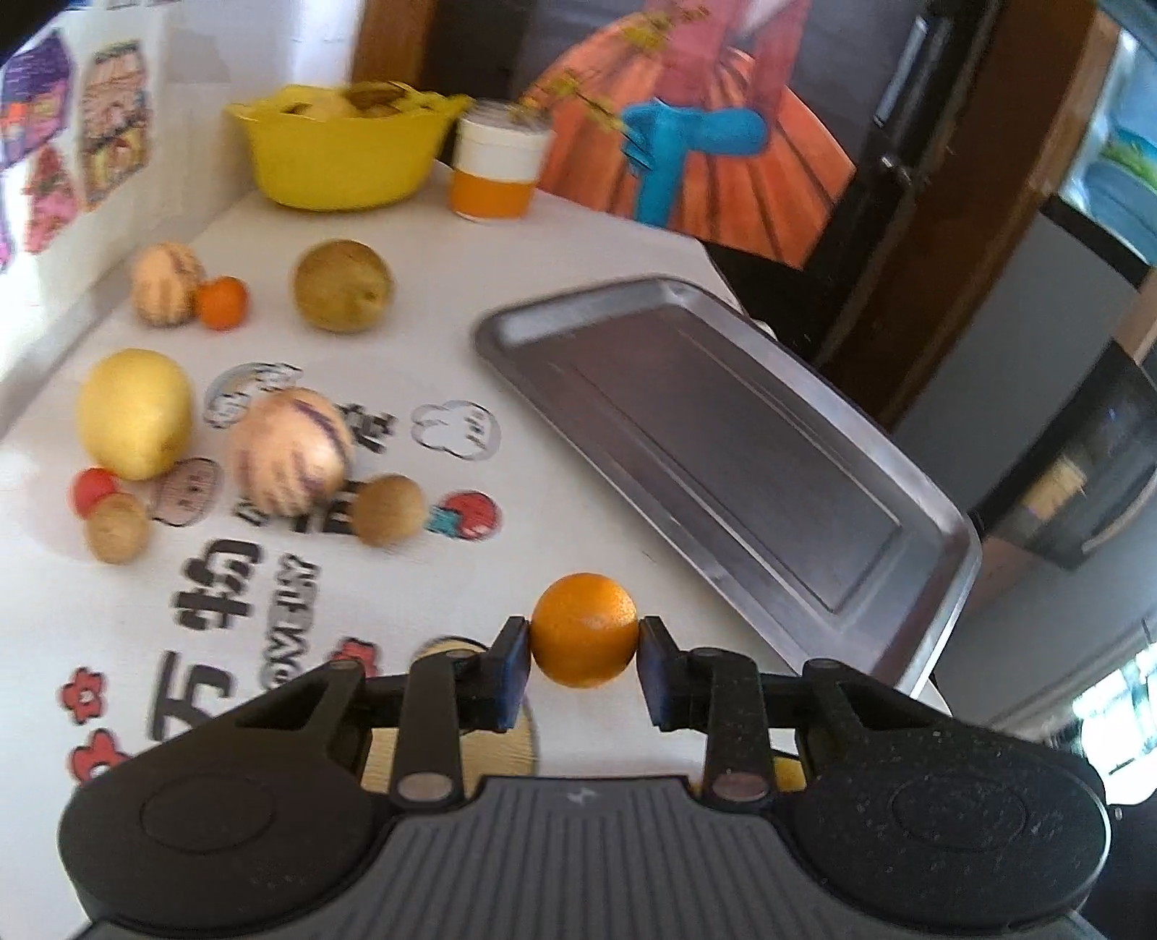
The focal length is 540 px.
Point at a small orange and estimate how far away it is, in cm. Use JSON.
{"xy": [584, 625], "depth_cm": 13.6}
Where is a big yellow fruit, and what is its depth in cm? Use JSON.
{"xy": [134, 409], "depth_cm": 15.1}
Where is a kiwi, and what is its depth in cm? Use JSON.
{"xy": [391, 510], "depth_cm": 18.8}
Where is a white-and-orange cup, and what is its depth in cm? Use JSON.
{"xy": [500, 155], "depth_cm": 37.8}
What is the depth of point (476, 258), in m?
0.38
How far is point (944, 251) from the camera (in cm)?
68.5
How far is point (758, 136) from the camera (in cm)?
68.7
